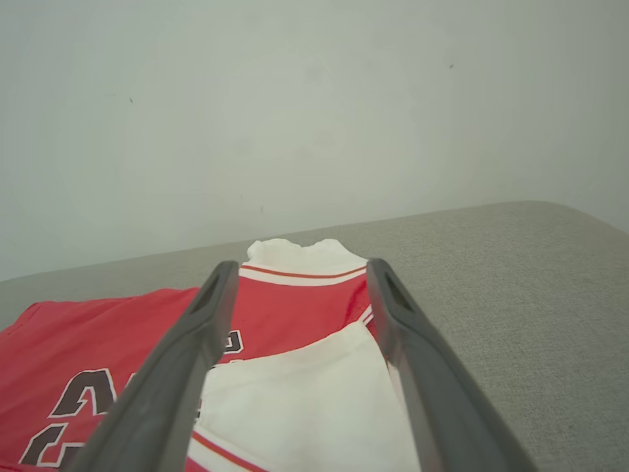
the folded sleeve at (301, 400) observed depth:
21 cm
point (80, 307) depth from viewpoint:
35 cm
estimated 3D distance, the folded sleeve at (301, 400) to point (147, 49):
62 cm
